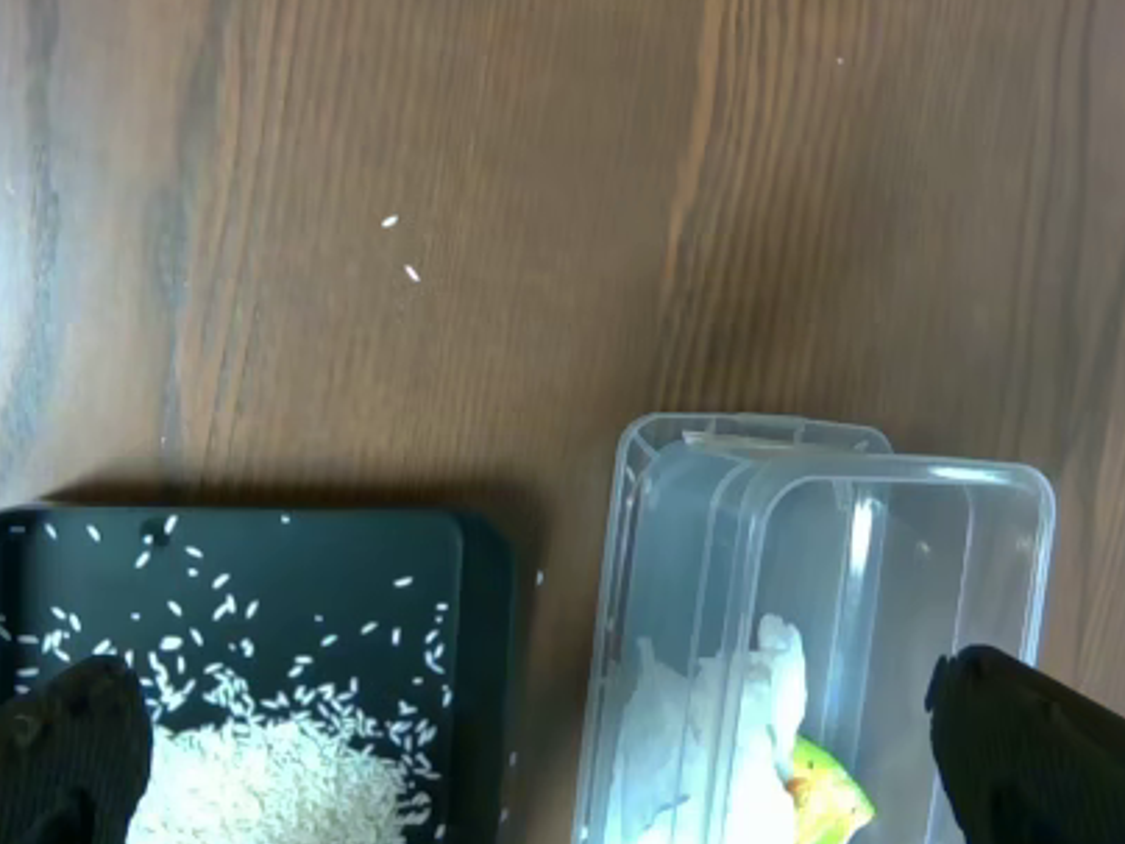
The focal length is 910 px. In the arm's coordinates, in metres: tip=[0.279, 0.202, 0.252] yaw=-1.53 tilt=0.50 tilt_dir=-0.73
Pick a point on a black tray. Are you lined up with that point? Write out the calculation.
Black tray: at (313, 561)
Where the gripper would land: (281, 396)
Gap right in the image ~ 0.010 m
Gap up in the image ~ -0.063 m
Image right, in the arm's axes = (cos(yaw), sin(yaw)) = (cos(-1.53), sin(-1.53)) = (0.041, -0.999)
Image up, in the arm's axes = (-sin(yaw), cos(yaw)) = (0.999, 0.041)
Move = gap right * image right + gap up * image up = 0.010 * (0.041, -0.999) + (-0.063) * (0.999, 0.041) = (-0.063, -0.013) m
New position = tip + move = (0.279, 0.202) + (-0.063, -0.013) = (0.216, 0.189) m
Distance to move = sqrt((-0.063)**2 + (-0.013)**2) = 0.064 m
Lined up (within 0.02 m)? 0.064 >= 0.02, so no
